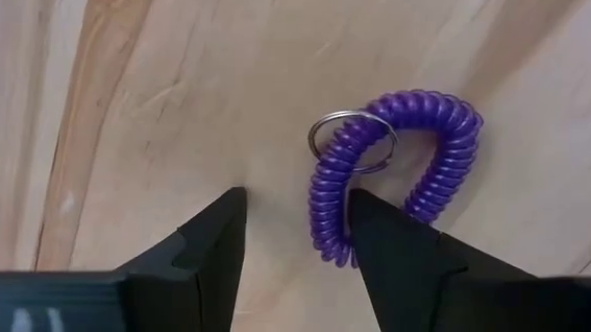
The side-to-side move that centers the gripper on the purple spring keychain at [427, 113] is 2.8 cm right.
